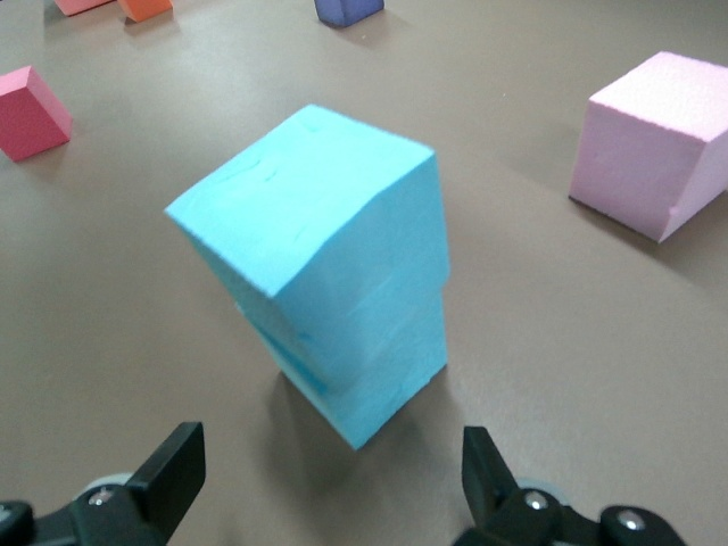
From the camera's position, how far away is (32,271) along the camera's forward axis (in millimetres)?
332

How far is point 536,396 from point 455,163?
0.18m

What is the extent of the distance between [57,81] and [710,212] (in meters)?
0.74

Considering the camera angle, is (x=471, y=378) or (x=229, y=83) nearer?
(x=471, y=378)

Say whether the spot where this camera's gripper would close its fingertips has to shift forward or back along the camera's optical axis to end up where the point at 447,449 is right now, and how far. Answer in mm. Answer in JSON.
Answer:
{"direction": "forward", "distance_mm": 27}

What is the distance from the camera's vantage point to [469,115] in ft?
1.15

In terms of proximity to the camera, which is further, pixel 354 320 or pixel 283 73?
pixel 283 73

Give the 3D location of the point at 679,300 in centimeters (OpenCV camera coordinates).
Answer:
(15.4, 1.3, 21.4)

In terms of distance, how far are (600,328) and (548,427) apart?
2.31 inches

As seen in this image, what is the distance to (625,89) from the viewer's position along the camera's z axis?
0.22 m

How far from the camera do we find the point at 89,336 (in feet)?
0.91

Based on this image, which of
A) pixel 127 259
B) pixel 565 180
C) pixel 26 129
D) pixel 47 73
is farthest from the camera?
pixel 47 73

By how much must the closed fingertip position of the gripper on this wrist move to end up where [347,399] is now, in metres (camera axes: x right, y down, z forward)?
(0.003, -0.013, 0.002)

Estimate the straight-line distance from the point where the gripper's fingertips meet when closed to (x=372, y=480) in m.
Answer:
0.04

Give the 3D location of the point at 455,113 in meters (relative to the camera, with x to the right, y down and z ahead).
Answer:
(0.072, -0.131, 0.356)

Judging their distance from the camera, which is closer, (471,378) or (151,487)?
(151,487)

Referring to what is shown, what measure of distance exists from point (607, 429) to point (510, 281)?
0.09m

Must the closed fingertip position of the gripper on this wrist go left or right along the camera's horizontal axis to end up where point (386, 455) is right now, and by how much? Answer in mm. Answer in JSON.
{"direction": "right", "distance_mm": 19}

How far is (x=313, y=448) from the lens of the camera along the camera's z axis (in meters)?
0.20

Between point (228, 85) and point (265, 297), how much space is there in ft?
1.44

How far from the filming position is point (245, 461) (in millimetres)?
206

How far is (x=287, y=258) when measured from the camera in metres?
0.11

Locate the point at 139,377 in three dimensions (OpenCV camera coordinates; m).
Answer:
(-0.130, 0.058, 0.250)

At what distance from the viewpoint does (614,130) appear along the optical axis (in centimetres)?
22.2

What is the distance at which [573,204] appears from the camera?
269 mm

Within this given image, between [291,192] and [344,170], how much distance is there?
16 millimetres

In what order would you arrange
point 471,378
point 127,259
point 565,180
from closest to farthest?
point 471,378 < point 565,180 < point 127,259
